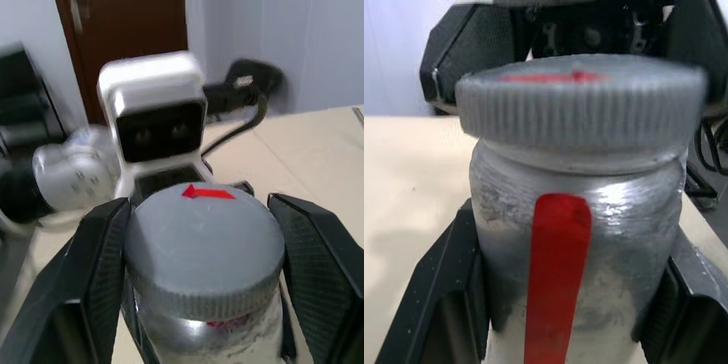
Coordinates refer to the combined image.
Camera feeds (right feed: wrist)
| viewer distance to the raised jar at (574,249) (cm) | 6 |
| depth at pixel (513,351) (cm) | 7 |
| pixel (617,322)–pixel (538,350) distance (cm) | 2 |
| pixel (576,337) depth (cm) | 6 |
